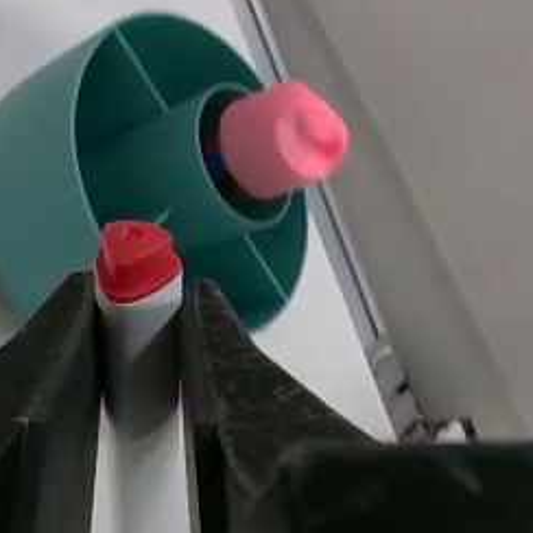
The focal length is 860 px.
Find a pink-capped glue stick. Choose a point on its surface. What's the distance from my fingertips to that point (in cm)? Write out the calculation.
Where the fingertips would meet: pixel (140, 293), depth ≈ 14.9 cm
Pink-capped glue stick: pixel (285, 134), depth ≈ 32.7 cm
Forward = object depth − fingertip depth = 32.7 − 14.9 = 17.8 cm
Right of the fingertips ≈ 4.8 cm
Down from the fingertips ≈ -4.1 cm
Straight-line distance = √(forward² + right² + down²) = √(17.8² + 4.8² + (-4.1)²) = 18.9 cm
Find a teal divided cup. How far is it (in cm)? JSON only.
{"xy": [44, 178], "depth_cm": 33.4}
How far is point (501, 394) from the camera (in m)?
0.64
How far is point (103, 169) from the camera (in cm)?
37.6
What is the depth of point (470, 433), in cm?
66.2
